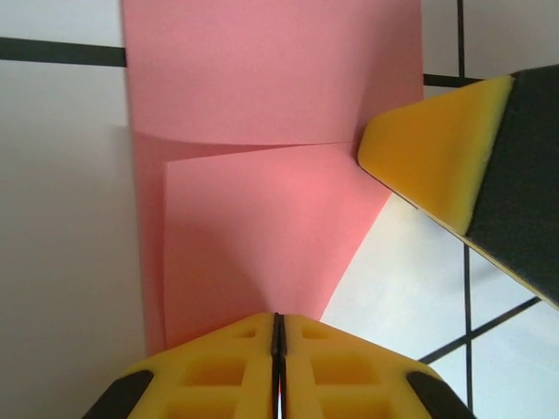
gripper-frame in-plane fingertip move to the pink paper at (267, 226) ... Left 0.3 cm / up 2.2 cm
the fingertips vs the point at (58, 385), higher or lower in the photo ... Higher
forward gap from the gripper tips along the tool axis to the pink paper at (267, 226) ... 1.4 cm
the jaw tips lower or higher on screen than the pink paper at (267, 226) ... Lower
